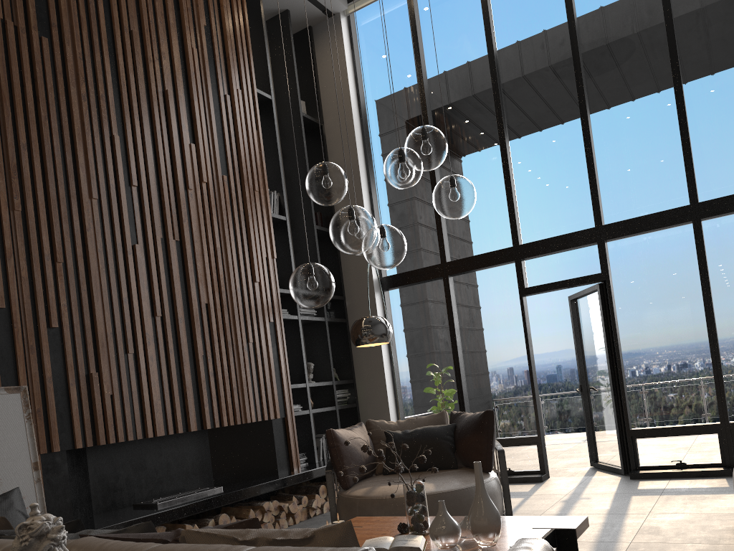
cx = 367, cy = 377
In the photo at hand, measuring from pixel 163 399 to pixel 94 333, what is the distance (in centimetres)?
75

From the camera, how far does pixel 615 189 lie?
247 inches

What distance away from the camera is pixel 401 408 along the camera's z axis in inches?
300

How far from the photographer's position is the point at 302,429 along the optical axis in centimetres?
689

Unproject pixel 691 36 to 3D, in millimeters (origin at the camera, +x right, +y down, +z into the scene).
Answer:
(3040, -3198, 5881)

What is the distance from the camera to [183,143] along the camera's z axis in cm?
548

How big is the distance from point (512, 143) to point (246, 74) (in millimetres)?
2890

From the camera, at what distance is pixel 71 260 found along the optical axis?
175 inches

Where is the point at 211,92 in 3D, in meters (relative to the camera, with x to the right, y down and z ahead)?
(-1.45, -2.66, 5.85)

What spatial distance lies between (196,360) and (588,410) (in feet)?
14.4

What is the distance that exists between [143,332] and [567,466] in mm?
5004

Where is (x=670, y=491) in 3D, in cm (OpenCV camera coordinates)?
(258, 96, 534)

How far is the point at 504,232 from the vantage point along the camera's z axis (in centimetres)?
689

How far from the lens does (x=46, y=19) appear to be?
4.51 metres

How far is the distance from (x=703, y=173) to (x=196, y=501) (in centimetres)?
542

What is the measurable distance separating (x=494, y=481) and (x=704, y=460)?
96.4 inches

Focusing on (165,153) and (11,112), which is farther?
(165,153)

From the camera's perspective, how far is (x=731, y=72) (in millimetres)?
5725

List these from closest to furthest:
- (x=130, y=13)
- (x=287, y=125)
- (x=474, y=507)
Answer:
(x=474, y=507), (x=130, y=13), (x=287, y=125)

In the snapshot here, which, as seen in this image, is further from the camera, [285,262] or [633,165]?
[285,262]

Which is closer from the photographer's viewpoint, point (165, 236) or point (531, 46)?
point (165, 236)

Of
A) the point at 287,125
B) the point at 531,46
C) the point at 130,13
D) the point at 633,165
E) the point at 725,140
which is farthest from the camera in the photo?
the point at 287,125

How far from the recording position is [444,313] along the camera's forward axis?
731cm
